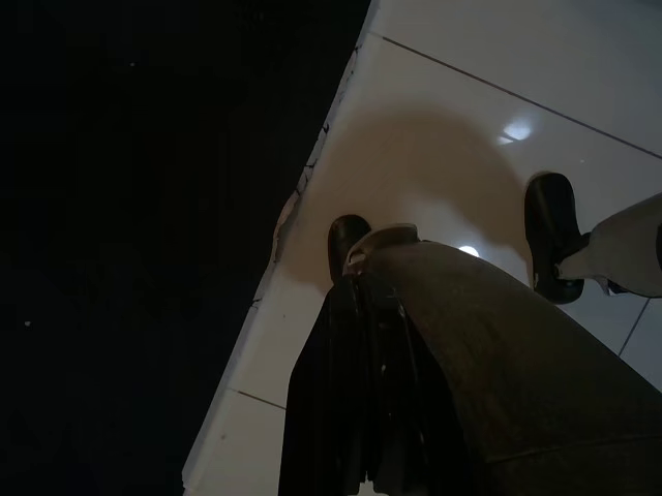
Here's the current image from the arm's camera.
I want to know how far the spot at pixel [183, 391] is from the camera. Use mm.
about 596 mm
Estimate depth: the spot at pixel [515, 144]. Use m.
about 0.598 m
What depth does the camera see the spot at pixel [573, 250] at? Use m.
about 0.528 m
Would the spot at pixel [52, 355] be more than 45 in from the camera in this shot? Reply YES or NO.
NO
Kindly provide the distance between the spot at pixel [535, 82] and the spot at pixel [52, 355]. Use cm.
about 78.7 cm
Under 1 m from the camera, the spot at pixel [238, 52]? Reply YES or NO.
YES
